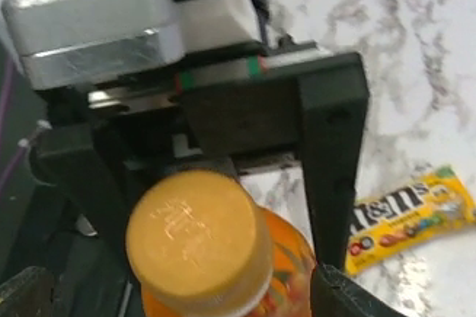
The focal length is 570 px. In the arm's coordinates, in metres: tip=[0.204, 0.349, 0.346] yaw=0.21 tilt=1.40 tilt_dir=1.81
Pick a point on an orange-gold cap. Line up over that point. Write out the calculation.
Orange-gold cap: at (197, 239)
Going straight down, the gripper lands at: (180, 281)
Error right in the image ≈ 0.005 m
Error up in the image ≈ 0.012 m
Image right, in the arm's axes = (cos(yaw), sin(yaw)) = (cos(0.21), sin(0.21)) = (0.978, 0.208)
Image up, in the arm's axes = (-sin(yaw), cos(yaw)) = (-0.208, 0.978)
Move = error right × image right + error up × image up = 0.005 × (0.978, 0.208) + 0.012 × (-0.208, 0.978) = (0.002, 0.013) m
Target = tip + move = (0.204, 0.349) + (0.002, 0.013) = (0.206, 0.362) m
Distance to move = √(0.002² + 0.013²) = 0.013 m
Already lined up (within 0.02 m)? 0.013 < 0.02, so yes
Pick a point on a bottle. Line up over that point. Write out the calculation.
Bottle: at (223, 268)
Going straight down, the gripper lands at: (180, 281)
Error right in the image ≈ 0.012 m
Error up in the image ≈ 0.003 m
Image right, in the arm's axes = (cos(yaw), sin(yaw)) = (cos(0.21), sin(0.21)) = (0.978, 0.208)
Image up, in the arm's axes = (-sin(yaw), cos(yaw)) = (-0.208, 0.978)
Move = error right × image right + error up × image up = 0.012 × (0.978, 0.208) + 0.003 × (-0.208, 0.978) = (0.011, 0.005) m
Target = tip + move = (0.204, 0.349) + (0.011, 0.005) = (0.215, 0.354) m
Distance to move = √(0.011² + 0.005²) = 0.012 m
Already lined up (within 0.02 m)? 0.012 < 0.02, so yes
